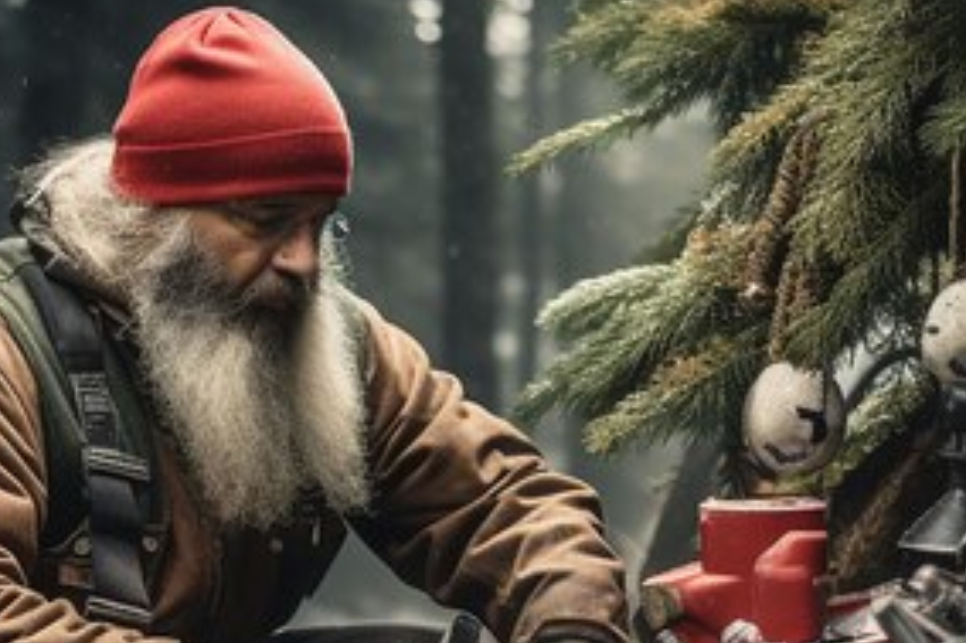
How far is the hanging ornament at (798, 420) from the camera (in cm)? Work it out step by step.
Edges: (787, 360), (787, 479)
True span ≈ 20.1 cm
Span in pixels = 479 - 360 = 119 px
Focal length ≈ 2370 px
Depth = focal length · true span / span in pixels = 2370 · 20.1 / 119 = 400.3 cm
